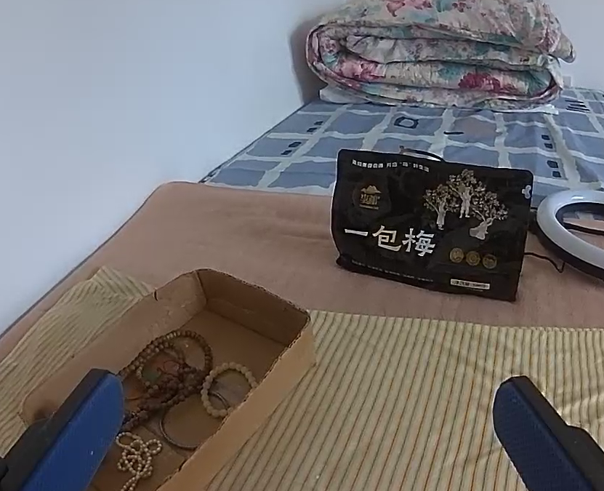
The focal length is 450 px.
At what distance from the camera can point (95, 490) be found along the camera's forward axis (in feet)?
1.059

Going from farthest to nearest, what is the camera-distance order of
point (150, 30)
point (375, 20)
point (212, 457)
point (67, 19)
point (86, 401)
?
point (375, 20) > point (150, 30) > point (67, 19) > point (212, 457) > point (86, 401)

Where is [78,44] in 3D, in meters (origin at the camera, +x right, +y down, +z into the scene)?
(-0.346, -0.310, 0.578)

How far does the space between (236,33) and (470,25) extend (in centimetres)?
59.0

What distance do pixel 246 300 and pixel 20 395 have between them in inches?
11.68

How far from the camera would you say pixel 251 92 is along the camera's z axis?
106.6 cm

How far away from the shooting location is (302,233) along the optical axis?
0.653 meters

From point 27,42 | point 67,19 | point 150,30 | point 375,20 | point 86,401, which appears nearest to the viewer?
point 86,401

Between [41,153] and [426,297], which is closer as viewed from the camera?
[426,297]

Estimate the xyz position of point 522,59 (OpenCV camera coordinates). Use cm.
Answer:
(57.6, -48.7, 99.7)

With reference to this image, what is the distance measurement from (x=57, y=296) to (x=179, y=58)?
508 mm

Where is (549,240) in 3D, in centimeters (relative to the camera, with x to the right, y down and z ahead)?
(32.8, -0.6, 53.1)

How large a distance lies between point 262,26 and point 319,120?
295 mm

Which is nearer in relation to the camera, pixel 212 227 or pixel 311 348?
pixel 311 348

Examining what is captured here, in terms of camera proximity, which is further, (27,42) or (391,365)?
(27,42)

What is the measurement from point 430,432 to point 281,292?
257 mm

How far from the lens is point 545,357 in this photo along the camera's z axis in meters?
0.396

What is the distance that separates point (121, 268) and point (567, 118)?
115.1 cm

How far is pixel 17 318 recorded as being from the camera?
55.7 cm

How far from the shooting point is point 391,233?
524 millimetres

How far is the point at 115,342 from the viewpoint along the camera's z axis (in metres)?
0.429

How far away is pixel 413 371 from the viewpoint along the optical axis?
415mm

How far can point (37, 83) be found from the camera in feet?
1.736
